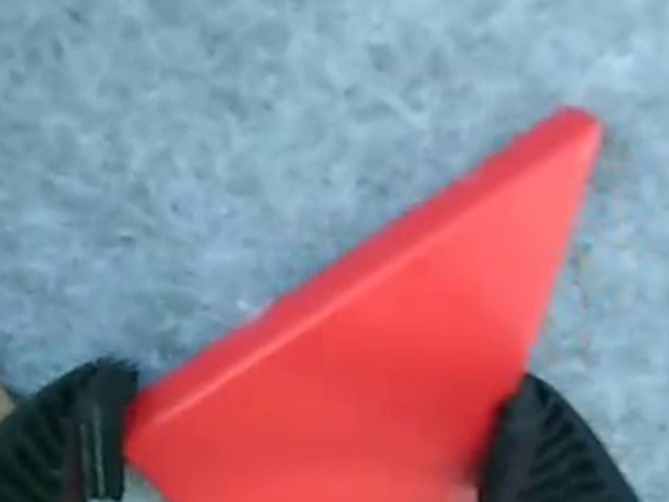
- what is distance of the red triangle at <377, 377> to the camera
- 10.8 centimetres.
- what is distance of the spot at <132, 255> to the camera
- 10.7 centimetres.
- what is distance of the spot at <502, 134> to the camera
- 10.4 centimetres.
